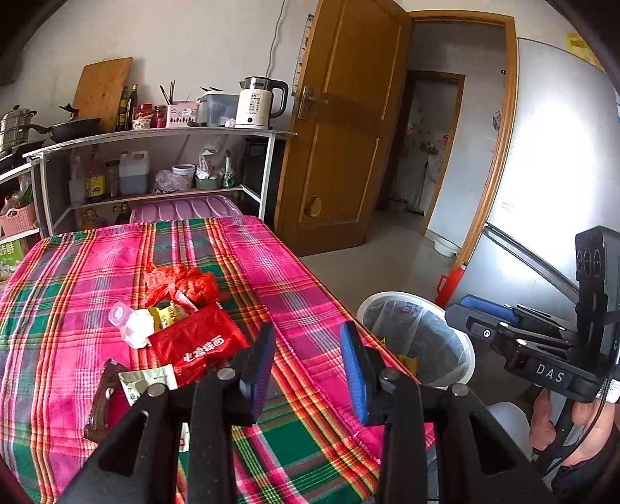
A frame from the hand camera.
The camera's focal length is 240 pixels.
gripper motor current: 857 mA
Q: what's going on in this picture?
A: a pair of dark gripper jaws reaches toward wrappers and other small litter on a plaid-covered table in a kitchen, with an open door, a lined bin and another hand-held gripper off to the right.
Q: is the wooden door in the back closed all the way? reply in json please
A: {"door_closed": false, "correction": "the wooden door is standing open"}
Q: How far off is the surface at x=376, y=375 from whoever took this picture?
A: The surface at x=376, y=375 sits 7.8cm from the camera.
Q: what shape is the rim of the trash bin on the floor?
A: it's round.
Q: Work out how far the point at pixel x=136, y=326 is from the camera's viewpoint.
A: By my estimate, the point at pixel x=136, y=326 is 19.9cm from the camera.
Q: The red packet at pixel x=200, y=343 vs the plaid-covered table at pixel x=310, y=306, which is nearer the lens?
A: Looking at the red packet at pixel x=200, y=343 and the plaid-covered table at pixel x=310, y=306, what sits nearer the lens is the red packet.
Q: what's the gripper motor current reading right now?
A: the gripper motor current is 857 mA.
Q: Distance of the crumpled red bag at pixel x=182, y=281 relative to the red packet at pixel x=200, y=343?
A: The red packet at pixel x=200, y=343 and the crumpled red bag at pixel x=182, y=281 are 7.5cm apart.
